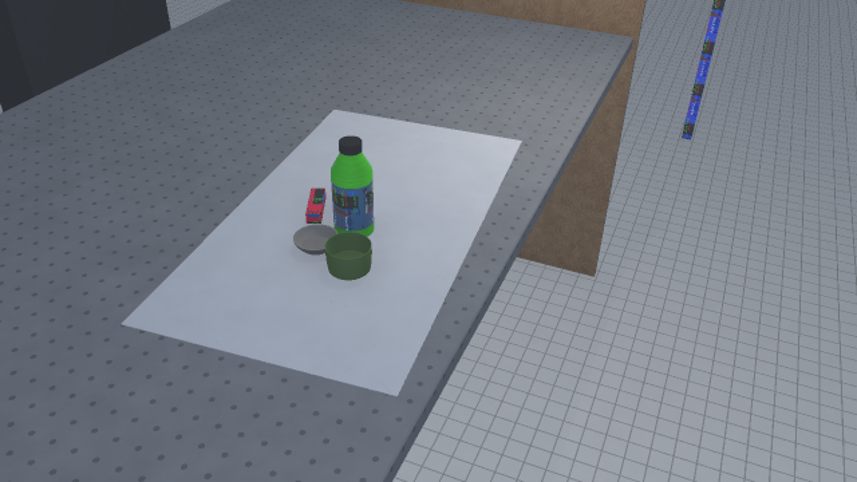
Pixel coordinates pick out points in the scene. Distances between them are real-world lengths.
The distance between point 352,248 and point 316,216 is 8.9 cm.
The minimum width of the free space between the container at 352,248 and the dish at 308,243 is 0.5 cm.
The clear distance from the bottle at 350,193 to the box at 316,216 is 2.0 cm.
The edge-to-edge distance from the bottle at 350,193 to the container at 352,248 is 3.1 cm.
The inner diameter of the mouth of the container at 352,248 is 5.7 cm.
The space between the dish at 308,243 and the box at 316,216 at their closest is 2.4 cm.
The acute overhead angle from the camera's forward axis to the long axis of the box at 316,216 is 2 deg.
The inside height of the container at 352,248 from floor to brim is 2.8 cm.
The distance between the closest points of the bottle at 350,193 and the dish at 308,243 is 0.6 cm.
